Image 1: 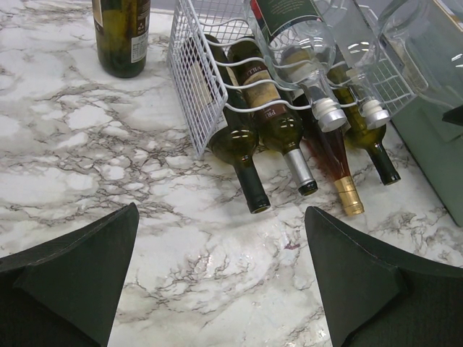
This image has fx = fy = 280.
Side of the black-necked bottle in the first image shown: left.
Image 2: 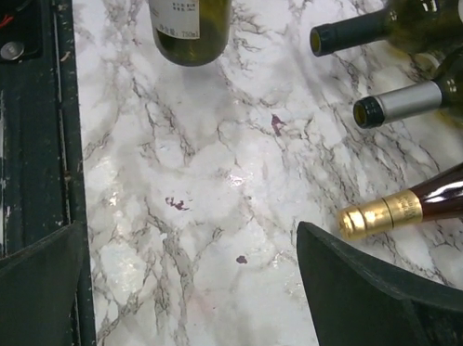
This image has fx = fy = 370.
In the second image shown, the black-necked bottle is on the right.
